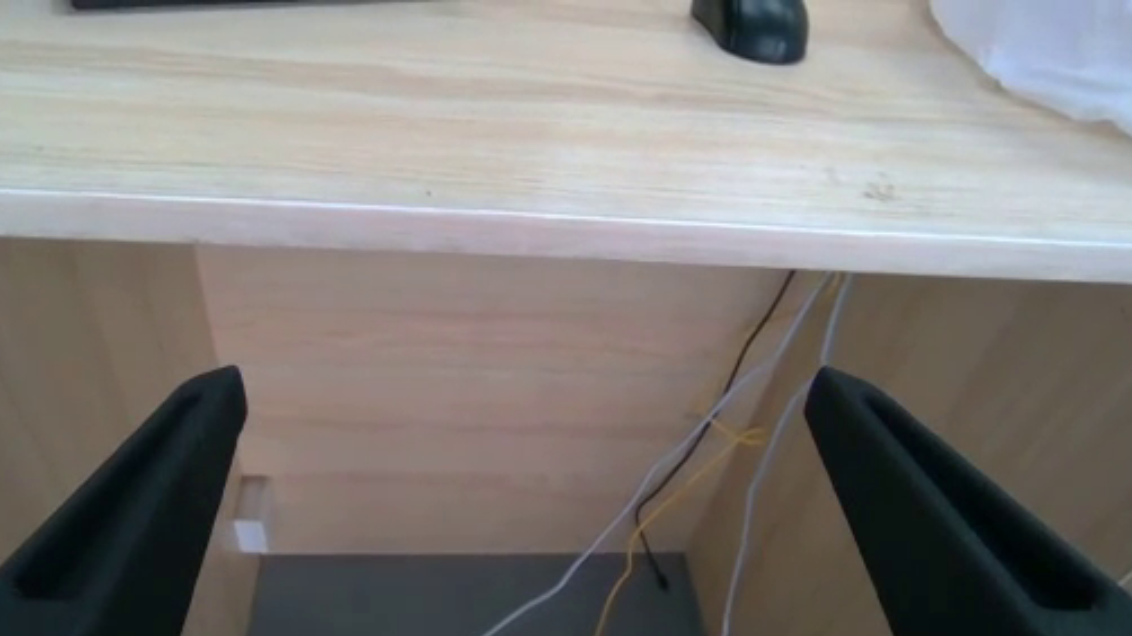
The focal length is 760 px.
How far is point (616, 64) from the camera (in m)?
0.398
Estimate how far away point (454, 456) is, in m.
1.115
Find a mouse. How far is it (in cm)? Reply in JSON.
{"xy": [761, 37], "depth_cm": 42.4}
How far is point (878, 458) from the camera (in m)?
0.115
